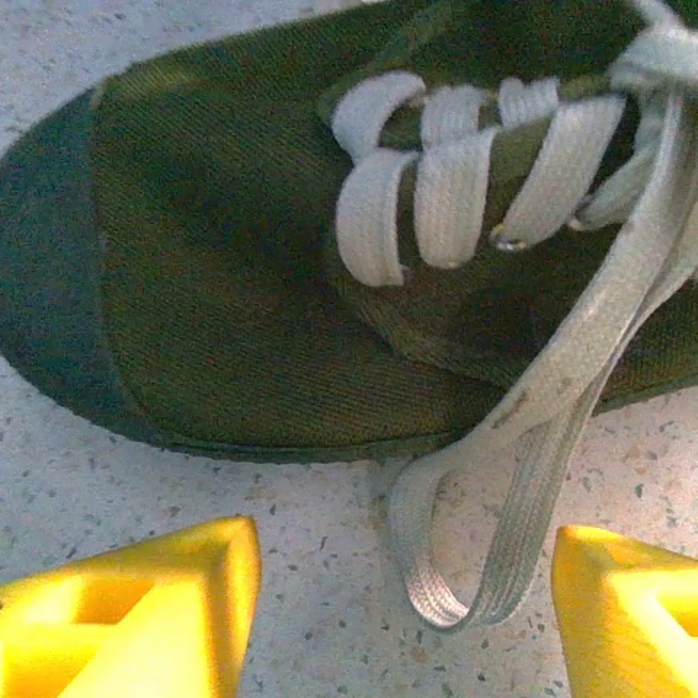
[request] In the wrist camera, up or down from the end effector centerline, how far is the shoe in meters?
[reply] up by 0.036
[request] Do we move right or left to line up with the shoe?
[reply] left
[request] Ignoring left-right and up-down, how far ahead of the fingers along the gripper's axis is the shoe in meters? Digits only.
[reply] 0.043
